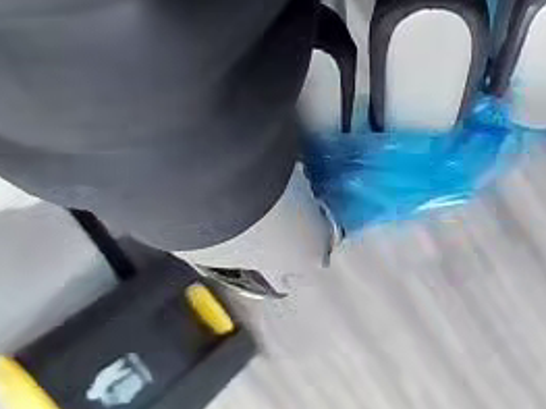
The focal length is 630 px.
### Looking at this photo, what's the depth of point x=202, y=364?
1.268 m

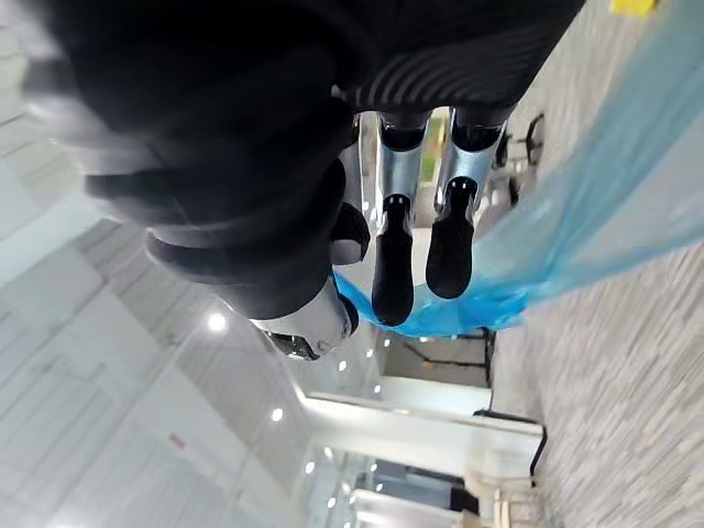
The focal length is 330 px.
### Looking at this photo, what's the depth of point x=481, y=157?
0.125 m

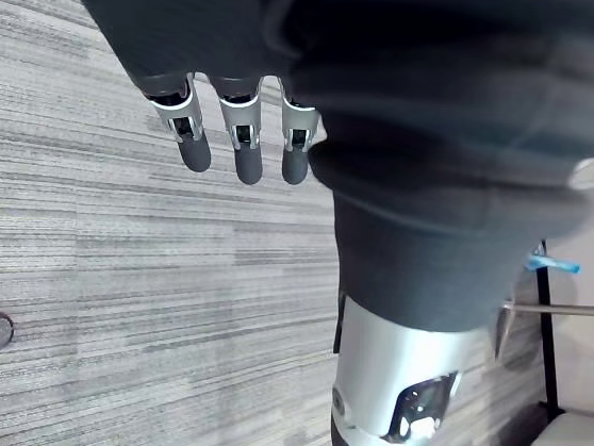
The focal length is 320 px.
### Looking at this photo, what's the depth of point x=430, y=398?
0.087 m

